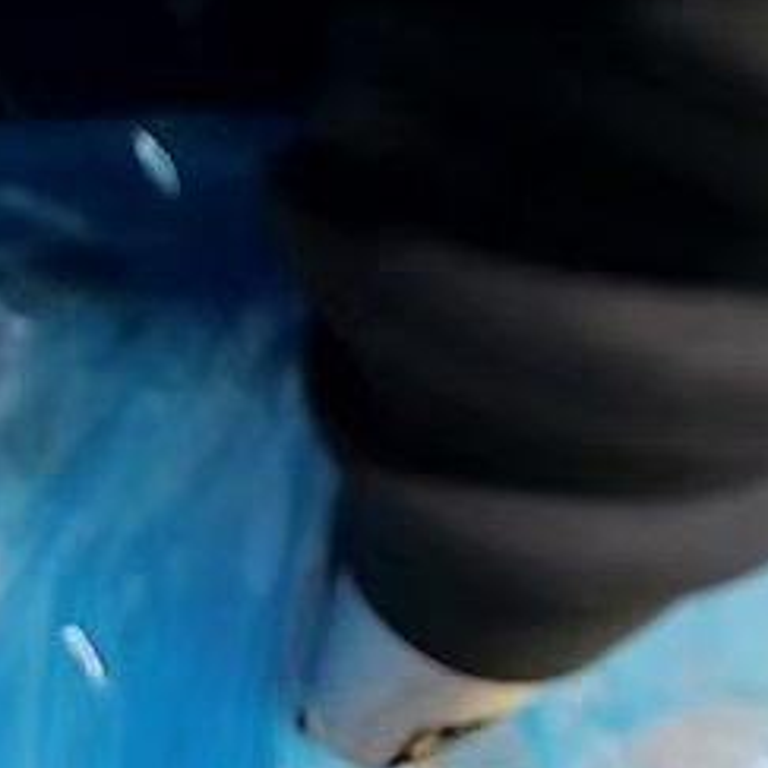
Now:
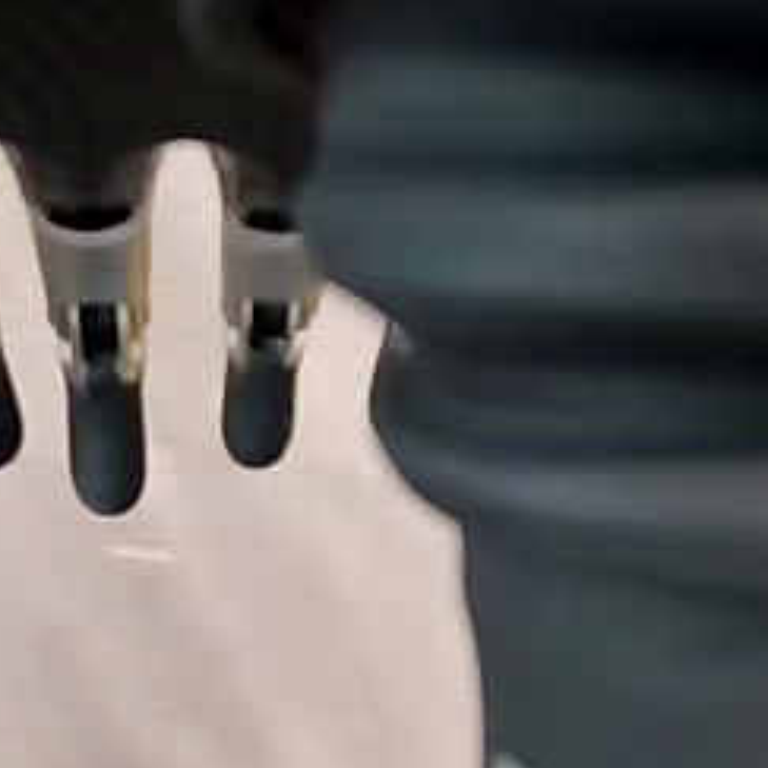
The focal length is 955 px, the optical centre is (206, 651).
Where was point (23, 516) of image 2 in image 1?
hidden
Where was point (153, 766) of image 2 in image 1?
hidden
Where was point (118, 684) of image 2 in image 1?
hidden
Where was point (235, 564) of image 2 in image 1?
hidden
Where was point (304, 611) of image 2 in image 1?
hidden
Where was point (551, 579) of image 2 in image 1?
on the gripper
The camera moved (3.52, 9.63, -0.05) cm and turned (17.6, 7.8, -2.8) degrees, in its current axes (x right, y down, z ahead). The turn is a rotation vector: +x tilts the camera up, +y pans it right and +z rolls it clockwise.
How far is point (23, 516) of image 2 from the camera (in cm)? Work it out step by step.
Match in image 1: hidden, so can't triangulate
Estimated depth ≈ 70.0 cm
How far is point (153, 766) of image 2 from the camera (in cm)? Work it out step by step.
Match in image 1: hidden, so can't triangulate
Estimated depth ≈ 67.8 cm
